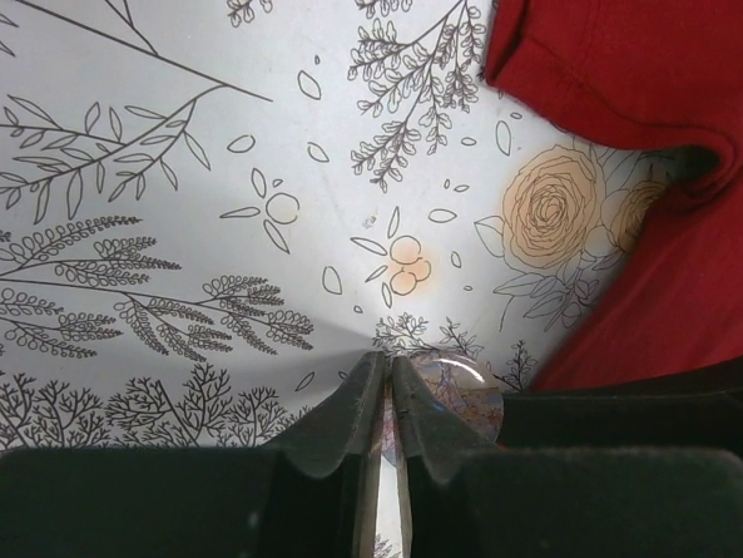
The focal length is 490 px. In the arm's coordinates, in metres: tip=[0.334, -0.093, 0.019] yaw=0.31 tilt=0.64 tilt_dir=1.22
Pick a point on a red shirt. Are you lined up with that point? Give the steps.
Red shirt: pixel (644, 74)
Where the gripper would land, going straight down: (385, 363)
Offset right in the picture ≈ 0.079 m
Offset up in the picture ≈ 0.083 m
Picture right, in the arm's axes = (cos(yaw), sin(yaw)) = (cos(0.31), sin(0.31)) = (0.952, 0.305)
Picture up, in the arm's axes = (-sin(yaw), cos(yaw)) = (-0.305, 0.952)
Move = offset right × picture right + offset up × picture up = 0.079 × (0.952, 0.305) + 0.083 × (-0.305, 0.952) = (0.050, 0.103) m
New position = tip + move = (0.334, -0.093) + (0.050, 0.103) = (0.384, 0.010) m
Length of the move = √(0.050² + 0.103²) = 0.114 m
Lined up (within 0.02 m)? 0.114 ≥ 0.02, so no
